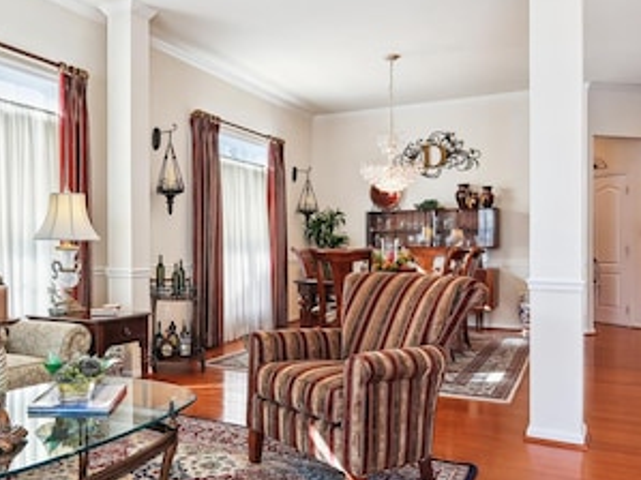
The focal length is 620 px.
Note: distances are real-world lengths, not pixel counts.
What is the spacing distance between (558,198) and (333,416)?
1.83 m

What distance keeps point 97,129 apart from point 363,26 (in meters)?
2.51

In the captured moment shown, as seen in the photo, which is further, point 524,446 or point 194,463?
point 524,446

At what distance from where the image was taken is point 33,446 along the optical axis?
1756mm

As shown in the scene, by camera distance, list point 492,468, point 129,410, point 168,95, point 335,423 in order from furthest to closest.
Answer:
point 168,95
point 492,468
point 335,423
point 129,410

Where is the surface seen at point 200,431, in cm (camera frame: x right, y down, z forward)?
(-70, 111, 346)

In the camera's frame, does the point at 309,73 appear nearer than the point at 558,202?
No

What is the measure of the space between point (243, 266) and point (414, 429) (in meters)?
4.56

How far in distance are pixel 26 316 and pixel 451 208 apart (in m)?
5.80

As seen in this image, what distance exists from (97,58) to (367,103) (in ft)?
14.8

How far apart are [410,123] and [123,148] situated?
4913 mm

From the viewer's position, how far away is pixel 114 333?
387 cm

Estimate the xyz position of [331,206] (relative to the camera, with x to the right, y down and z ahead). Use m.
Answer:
(0.09, -0.46, 9.02)

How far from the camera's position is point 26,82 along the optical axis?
4.13 m

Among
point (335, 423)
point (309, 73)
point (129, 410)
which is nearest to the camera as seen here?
point (129, 410)

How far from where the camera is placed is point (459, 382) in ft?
16.7

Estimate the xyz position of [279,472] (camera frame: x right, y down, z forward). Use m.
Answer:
(-0.20, 1.10, 2.88)

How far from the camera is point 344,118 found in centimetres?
911

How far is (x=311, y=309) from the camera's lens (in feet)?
23.0

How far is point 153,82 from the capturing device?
5.59m

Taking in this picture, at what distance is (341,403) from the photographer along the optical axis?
2.59 metres

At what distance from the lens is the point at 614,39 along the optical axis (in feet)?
21.6

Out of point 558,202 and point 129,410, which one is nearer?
point 129,410
